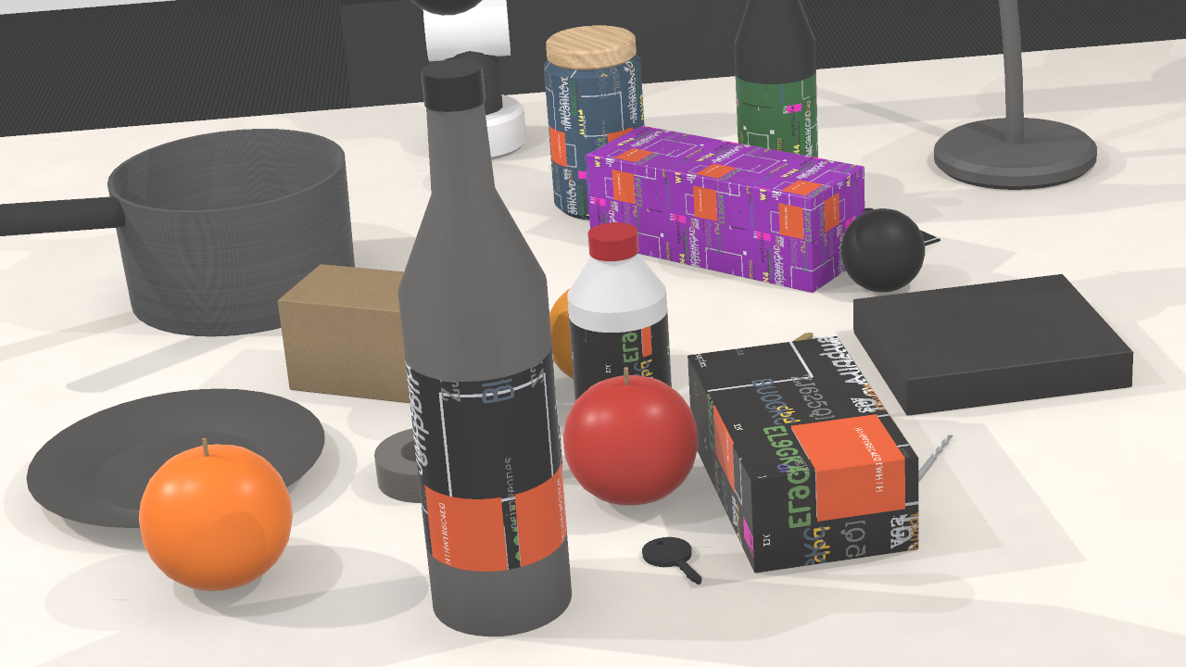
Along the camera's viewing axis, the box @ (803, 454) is 3.9 feet out.
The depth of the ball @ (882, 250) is 4.9 feet.
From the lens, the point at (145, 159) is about 5.3 feet away.
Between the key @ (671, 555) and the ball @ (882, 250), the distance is 1.2 feet.
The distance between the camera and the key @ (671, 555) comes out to 4.0 feet.
